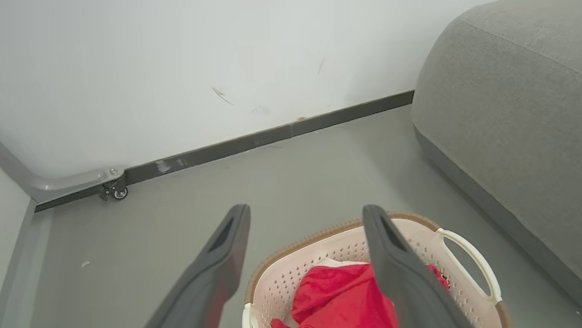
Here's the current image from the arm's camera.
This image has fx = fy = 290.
Question: From the camera, how far is the clothing @ (336, 320) in mm?
Answer: 350 millimeters

Question: Report the depth value at the spot at (83, 30). Use mm.
Answer: 584 millimeters

Question: What's the depth of the basket @ (313, 241) in this frame in mm?
Answer: 414 millimeters

